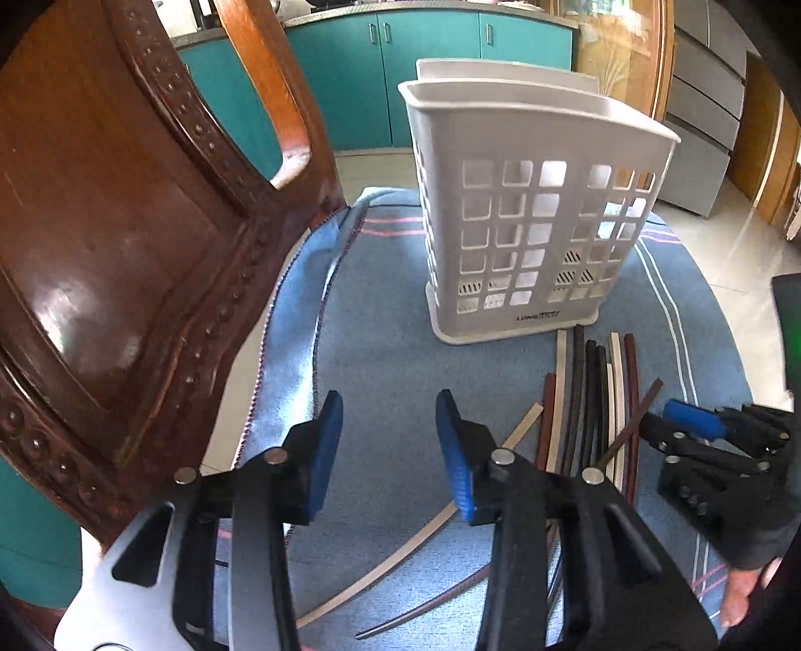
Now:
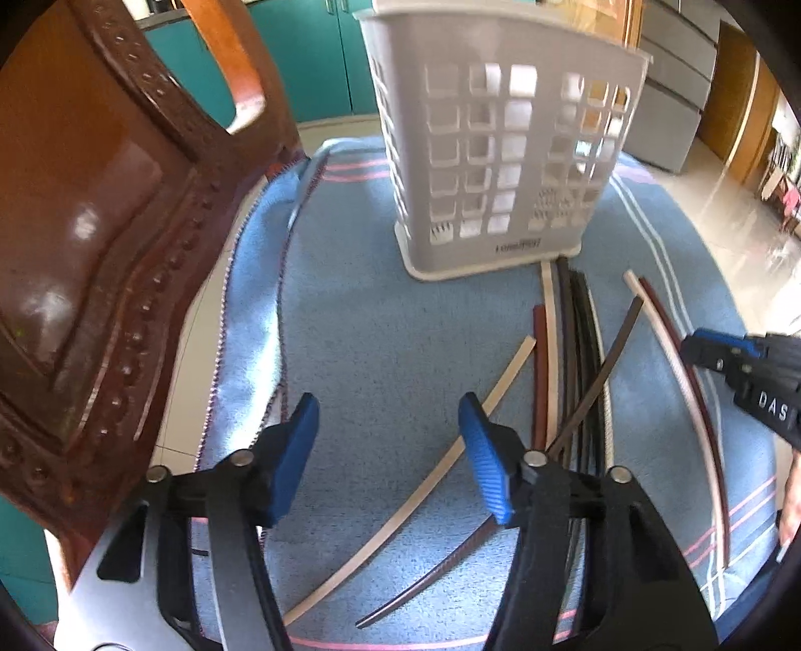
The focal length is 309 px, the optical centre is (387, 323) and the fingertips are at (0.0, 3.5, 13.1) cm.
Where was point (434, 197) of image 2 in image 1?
[463, 275]
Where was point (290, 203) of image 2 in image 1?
[329, 252]
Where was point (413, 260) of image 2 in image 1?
[440, 324]
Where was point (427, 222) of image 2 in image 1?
[455, 295]
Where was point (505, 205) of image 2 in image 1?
[528, 282]
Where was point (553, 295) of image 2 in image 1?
[565, 364]
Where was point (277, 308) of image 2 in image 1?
[312, 355]
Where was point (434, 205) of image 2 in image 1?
[463, 281]
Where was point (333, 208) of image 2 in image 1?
[369, 262]
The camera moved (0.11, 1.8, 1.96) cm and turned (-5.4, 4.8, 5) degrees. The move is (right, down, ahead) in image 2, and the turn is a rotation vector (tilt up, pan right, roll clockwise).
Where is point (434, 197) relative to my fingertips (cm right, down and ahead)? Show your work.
Match in image 1: (463, 275)
Lens distortion: too large to triangulate
Estimated depth ≈ 14.1 cm
Right of the camera ≈ 2.3 cm
Down from the camera ≈ -6.2 cm
From the fingertips = (right, down, depth) − fingertips = (2.3, -6.2, 14.1) − (0.0, 3.5, 13.1) = (2.3, -9.7, 1.0) cm
Between the fingers? no
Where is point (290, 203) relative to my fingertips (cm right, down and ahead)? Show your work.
Match in image 1: (329, 252)
Lens distortion: too large to triangulate
Estimated depth ≈ 21.6 cm
Right of the camera ≈ -7.5 cm
Down from the camera ≈ -9.2 cm
From the fingertips = (right, down, depth) − fingertips = (-7.5, -9.2, 21.6) − (0.0, 3.5, 13.1) = (-7.5, -12.7, 8.5) cm
Between the fingers? no
